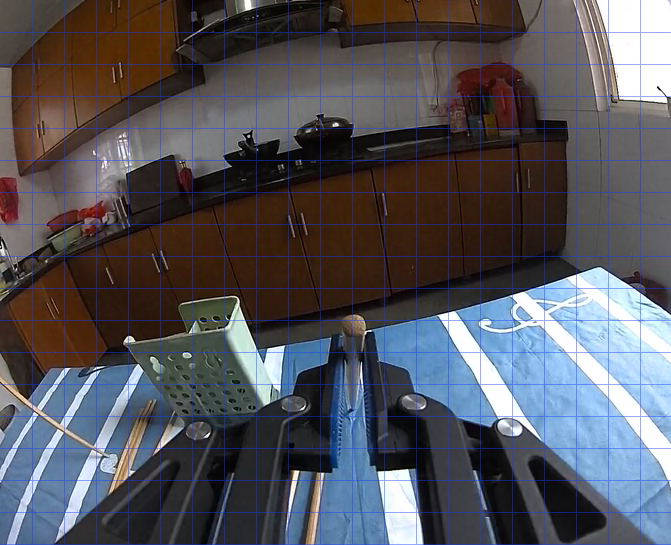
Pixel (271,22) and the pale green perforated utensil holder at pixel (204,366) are 5.2 ft apart.
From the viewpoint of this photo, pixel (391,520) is 0.6 ft away.
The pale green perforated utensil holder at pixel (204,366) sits 0.9 ft from the camera.
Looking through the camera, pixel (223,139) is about 5.5 ft away.
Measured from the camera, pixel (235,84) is 5.1 ft away.
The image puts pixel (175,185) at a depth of 5.6 ft.
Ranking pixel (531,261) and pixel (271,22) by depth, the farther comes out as pixel (531,261).
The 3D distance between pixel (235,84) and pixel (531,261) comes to 6.9 ft.
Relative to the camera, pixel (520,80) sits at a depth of 4.4 ft.
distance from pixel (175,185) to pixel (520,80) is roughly 7.3 ft
